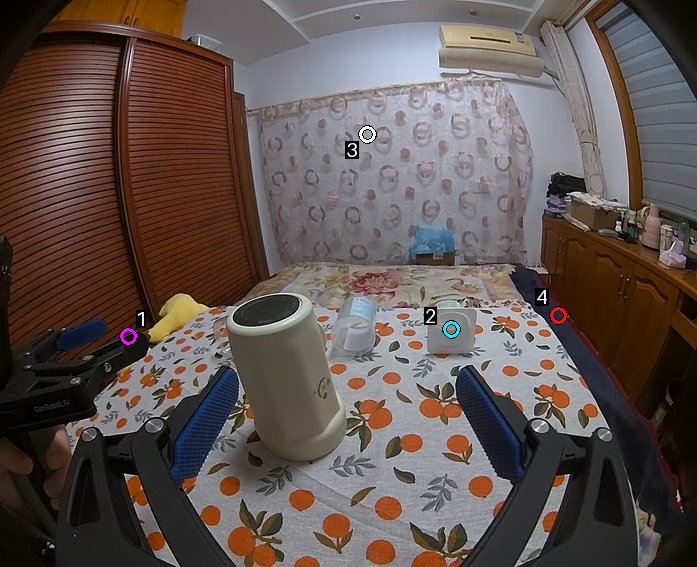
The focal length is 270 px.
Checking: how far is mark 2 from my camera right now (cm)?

32.0 cm, roughly.

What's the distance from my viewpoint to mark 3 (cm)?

That's 190.1 cm.

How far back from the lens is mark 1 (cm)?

That's 12.5 cm.

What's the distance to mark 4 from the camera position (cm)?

It's roughly 80.6 cm from the lens.

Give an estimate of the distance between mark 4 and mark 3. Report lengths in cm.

About 187.7 cm, straight-line.

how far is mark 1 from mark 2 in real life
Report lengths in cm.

Estimated: 33.2 cm.

